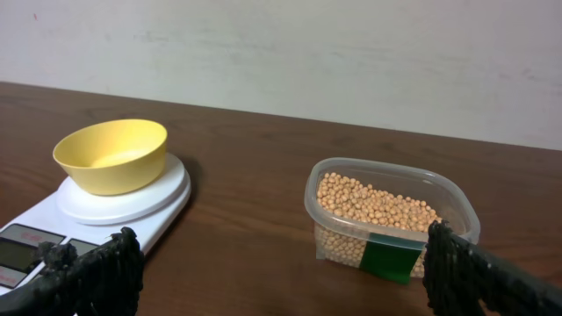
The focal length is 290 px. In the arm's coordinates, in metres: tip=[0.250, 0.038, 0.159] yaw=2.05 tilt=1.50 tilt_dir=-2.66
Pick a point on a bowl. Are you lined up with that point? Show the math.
Bowl: pixel (110, 154)
Where the gripper would land if lowered vertically: below the picture
Error right in the picture ≈ -0.222 m
Error up in the picture ≈ 0.261 m
Picture right, in the arm's axes = (cos(yaw), sin(yaw)) = (cos(2.05), sin(2.05)) = (-0.461, 0.887)
Picture up, in the arm's axes = (-sin(yaw), cos(yaw)) = (-0.887, -0.461)
Move = error right · picture right + error up · picture up = -0.222 · (-0.461, 0.887) + 0.261 · (-0.887, -0.461) = (-0.129, -0.317) m
New position = tip + move = (0.250, 0.038) + (-0.129, -0.317) = (0.121, -0.279) m
Distance to move = √((-0.129)² + (-0.317)²) = 0.342 m
Lined up (within 0.02 m)? 0.342 ≥ 0.02, so no
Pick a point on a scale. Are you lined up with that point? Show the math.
Scale: pixel (75, 219)
Where the gripper would land if lowered vertically: below the picture
Error right in the picture ≈ -0.216 m
Error up in the picture ≈ 0.164 m
Picture right, in the arm's axes = (cos(yaw), sin(yaw)) = (cos(2.05), sin(2.05)) = (-0.461, 0.887)
Picture up, in the arm's axes = (-sin(yaw), cos(yaw)) = (-0.887, -0.461)
Move = error right · picture right + error up · picture up = -0.216 · (-0.461, 0.887) + 0.164 · (-0.887, -0.461) = (-0.046, -0.267) m
New position = tip + move = (0.250, 0.038) + (-0.046, -0.267) = (0.204, -0.229) m
Distance to move = √((-0.046)² + (-0.267)²) = 0.271 m
Lined up (within 0.02 m)? 0.271 ≥ 0.02, so no
